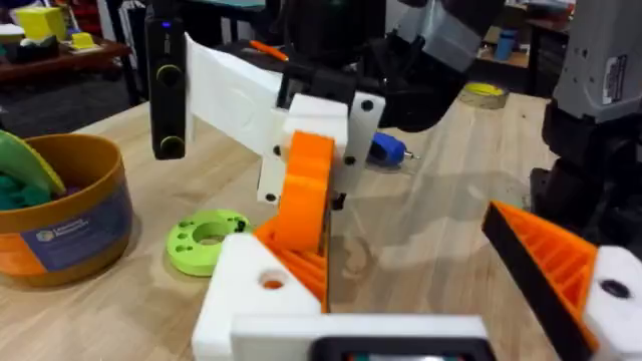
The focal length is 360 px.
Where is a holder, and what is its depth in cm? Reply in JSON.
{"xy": [195, 258], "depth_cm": 35.3}
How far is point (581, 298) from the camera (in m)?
0.115
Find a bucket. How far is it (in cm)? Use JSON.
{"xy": [60, 215], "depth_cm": 29.8}
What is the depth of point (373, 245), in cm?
41.0
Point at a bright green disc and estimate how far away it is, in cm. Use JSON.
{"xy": [206, 241], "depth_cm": 39.7}
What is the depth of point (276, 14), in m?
1.664
